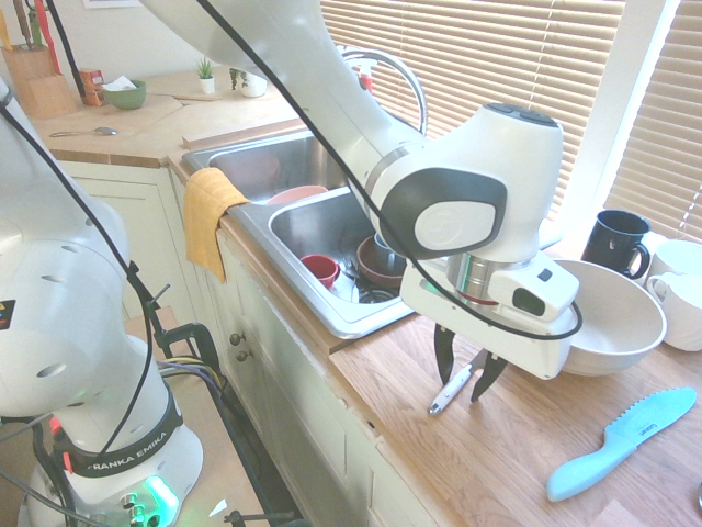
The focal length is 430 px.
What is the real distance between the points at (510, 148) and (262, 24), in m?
0.209
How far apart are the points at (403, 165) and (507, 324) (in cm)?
21.1
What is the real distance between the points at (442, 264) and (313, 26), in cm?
27.7
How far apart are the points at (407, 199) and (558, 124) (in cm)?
14.5
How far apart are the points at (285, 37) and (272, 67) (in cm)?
4.4
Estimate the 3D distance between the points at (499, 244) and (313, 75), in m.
0.224
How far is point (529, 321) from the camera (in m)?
0.417
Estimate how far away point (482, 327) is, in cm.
47.2
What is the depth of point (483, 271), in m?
0.414
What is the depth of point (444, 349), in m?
0.535
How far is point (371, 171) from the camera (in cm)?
38.9
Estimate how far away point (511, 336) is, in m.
0.449
